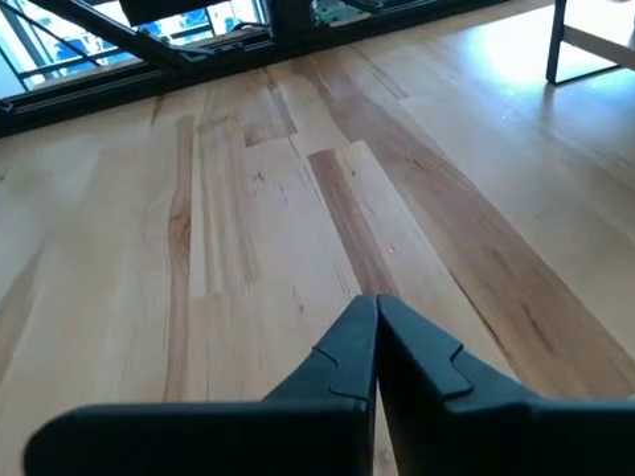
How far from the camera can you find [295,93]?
413mm

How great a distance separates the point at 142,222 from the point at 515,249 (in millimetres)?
234

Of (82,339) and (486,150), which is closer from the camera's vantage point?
(82,339)

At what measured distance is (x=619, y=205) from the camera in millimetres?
220

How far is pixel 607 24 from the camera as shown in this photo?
0.281 metres

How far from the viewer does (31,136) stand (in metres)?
0.463

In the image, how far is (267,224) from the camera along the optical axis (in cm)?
26.9

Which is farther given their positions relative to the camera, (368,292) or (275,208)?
(275,208)

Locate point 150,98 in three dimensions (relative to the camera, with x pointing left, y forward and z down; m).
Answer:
(0.183, 0.482, -0.153)

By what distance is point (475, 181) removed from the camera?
0.848 feet

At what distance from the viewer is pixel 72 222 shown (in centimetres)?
31.5

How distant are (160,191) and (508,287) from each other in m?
0.248

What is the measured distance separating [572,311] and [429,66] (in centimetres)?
29.6

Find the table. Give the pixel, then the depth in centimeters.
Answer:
[303,198], 28.1 centimeters

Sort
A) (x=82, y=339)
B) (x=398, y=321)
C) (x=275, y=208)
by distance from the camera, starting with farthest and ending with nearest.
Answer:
1. (x=275, y=208)
2. (x=82, y=339)
3. (x=398, y=321)

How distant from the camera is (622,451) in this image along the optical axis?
0.034 metres

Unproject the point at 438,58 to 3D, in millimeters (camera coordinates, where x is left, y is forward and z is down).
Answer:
(-118, 412, -174)

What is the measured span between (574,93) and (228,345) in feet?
1.005
